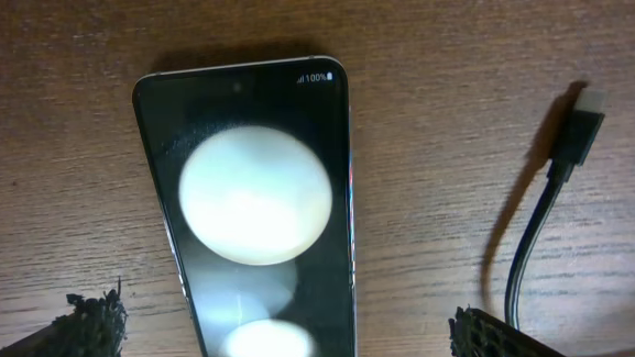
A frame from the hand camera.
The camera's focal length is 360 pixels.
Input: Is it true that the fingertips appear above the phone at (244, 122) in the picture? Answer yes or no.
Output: no
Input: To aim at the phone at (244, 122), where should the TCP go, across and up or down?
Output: left 16 millimeters and up 42 millimeters
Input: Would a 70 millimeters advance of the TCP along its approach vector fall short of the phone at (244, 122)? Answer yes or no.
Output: no
